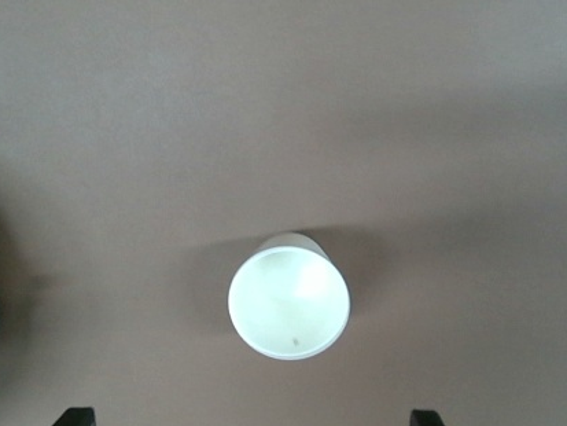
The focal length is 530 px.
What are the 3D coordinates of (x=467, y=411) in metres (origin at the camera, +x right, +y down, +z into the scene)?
(0.157, 0.170, 0.445)

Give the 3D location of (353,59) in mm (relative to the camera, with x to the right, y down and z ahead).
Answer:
(51, -111, 392)

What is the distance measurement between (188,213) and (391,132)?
0.17 m

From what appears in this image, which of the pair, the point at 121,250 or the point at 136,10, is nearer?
the point at 136,10

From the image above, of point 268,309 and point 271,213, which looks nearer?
point 268,309

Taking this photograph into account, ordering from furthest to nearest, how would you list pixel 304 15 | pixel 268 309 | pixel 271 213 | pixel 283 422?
pixel 283 422
pixel 271 213
pixel 304 15
pixel 268 309

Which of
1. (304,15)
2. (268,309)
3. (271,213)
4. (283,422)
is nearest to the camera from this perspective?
(268,309)

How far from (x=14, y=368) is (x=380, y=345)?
1.020 ft

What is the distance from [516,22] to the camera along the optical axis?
385mm

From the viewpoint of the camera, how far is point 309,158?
40.7cm

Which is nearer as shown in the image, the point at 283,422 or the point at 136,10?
the point at 136,10

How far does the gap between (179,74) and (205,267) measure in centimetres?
14.8

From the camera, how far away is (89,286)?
430 mm

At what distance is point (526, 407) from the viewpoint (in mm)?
443

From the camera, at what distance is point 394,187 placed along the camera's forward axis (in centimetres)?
41.0

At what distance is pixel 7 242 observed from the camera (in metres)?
0.42

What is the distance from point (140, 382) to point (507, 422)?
0.32 metres

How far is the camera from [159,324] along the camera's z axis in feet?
1.43

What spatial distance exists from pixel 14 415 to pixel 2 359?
5.4 centimetres

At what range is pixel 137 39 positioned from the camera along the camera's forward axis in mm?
392

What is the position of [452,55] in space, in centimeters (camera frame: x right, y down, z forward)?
(12.3, -11.4, 39.0)

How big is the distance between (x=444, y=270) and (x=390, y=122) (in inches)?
4.88

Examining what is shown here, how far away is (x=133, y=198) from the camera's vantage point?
0.41 meters
